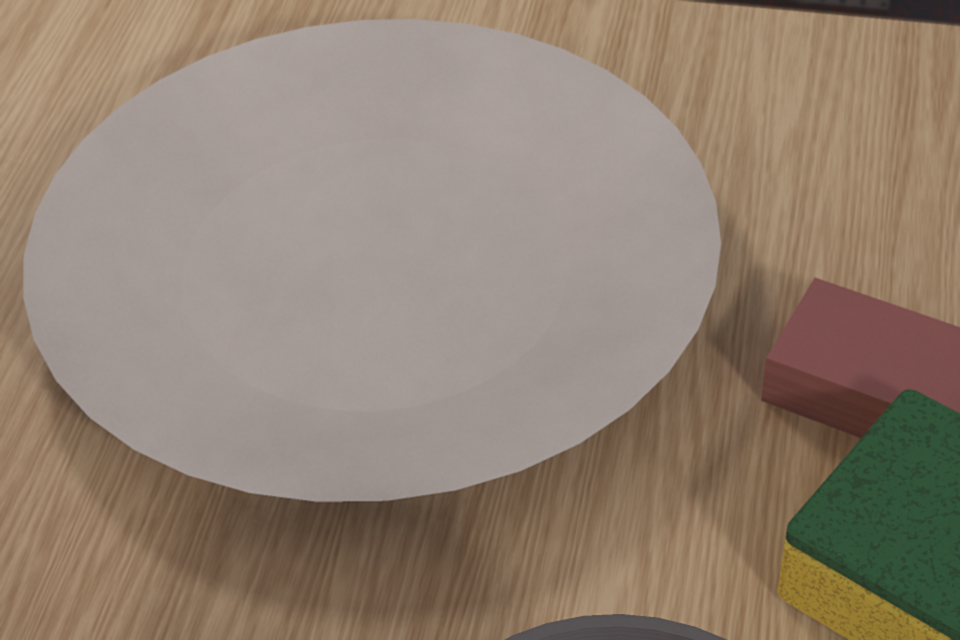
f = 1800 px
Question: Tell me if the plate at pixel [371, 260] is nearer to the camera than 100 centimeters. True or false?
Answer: True.

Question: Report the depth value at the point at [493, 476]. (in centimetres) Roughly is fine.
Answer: Seen from the camera, the point at [493, 476] lies at a depth of 47 centimeters.

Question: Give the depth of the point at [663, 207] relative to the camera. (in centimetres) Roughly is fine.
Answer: From the look of it, the point at [663, 207] is 55 centimeters from the camera.

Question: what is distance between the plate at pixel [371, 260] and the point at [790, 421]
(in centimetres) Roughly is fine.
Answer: The estimated distance from the point at [790, 421] to the plate at pixel [371, 260] is 14 centimeters.

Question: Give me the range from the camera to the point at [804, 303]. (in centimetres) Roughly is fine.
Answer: Looking through the camera, the point at [804, 303] is about 51 centimeters away.

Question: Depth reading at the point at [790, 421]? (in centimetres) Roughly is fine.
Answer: Along the camera's viewing axis, the point at [790, 421] is 51 centimeters out.

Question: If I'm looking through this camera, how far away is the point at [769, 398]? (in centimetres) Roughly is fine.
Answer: The point at [769, 398] appears at a camera distance of 51 centimeters.

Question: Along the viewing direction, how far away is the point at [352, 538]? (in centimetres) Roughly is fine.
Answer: The distance from the camera to the point at [352, 538] is 48 centimeters.

